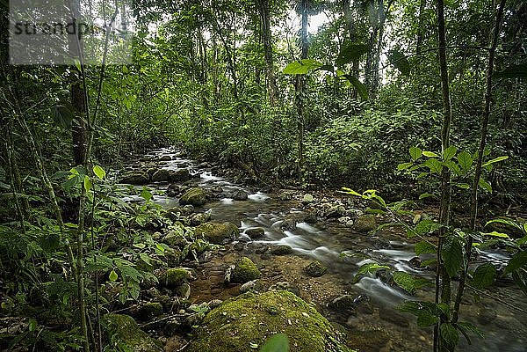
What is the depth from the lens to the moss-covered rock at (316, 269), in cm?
428.7
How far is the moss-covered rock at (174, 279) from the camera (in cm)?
355.0
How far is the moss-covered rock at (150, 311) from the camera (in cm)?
286.7
